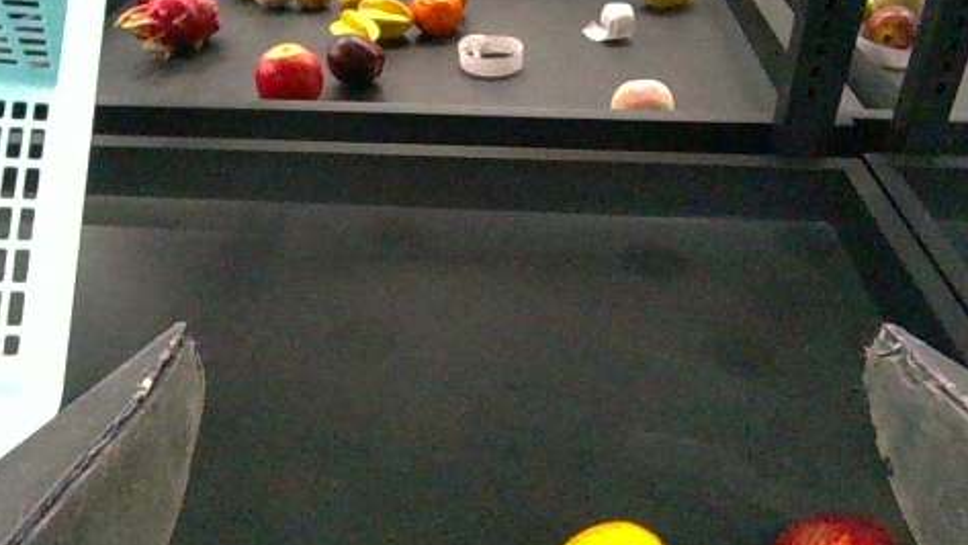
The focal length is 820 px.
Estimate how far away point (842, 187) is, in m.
0.86
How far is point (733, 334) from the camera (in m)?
0.74
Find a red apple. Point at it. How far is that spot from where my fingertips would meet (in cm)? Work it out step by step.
Where the fingertips would meet: at (513, 344), depth ≈ 10.0 cm
Red apple: at (287, 74), depth ≈ 111.4 cm
Forward = object depth − fingertip depth = 111.4 − 10.0 = 101.4 cm
Right of the fingertips ≈ -22.9 cm
Down from the fingertips ≈ -14.0 cm
Total distance = √(forward² + right² + down²) = √(101.4² + (-22.9)² + (-14.0)²) = 104.9 cm
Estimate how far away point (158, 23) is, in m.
1.27
